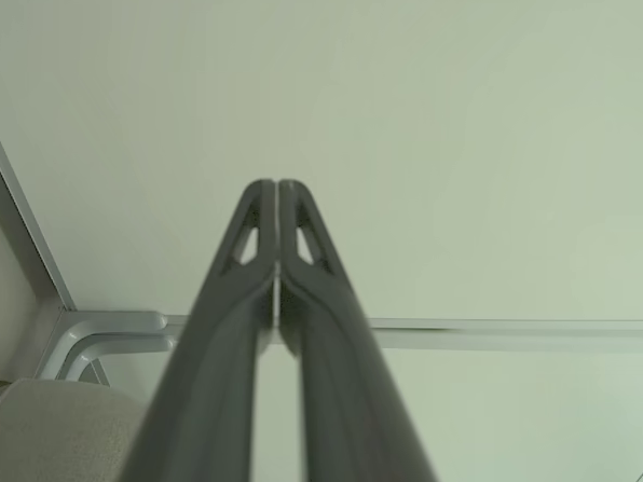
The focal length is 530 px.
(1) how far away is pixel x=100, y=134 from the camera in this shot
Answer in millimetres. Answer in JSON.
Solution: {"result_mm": 638}
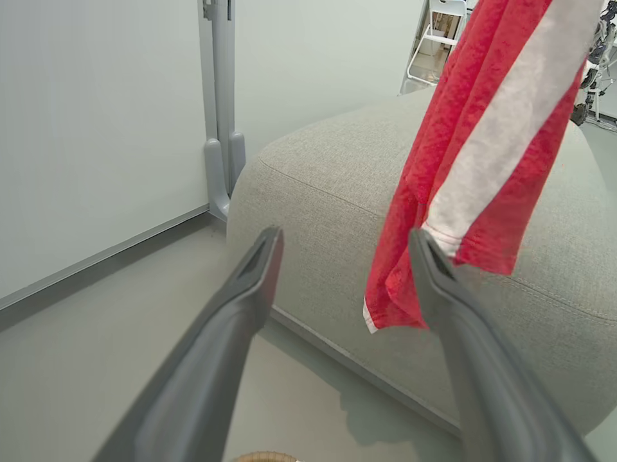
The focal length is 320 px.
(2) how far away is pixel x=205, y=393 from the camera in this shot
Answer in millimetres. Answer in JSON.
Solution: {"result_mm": 60}
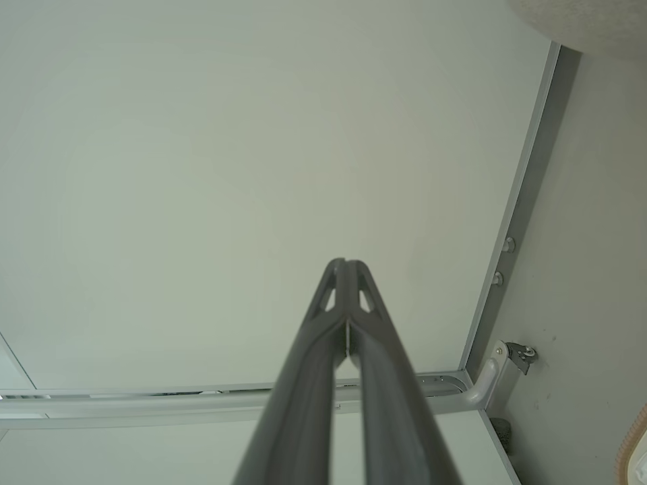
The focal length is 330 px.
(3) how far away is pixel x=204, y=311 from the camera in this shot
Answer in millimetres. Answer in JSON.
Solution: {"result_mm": 763}
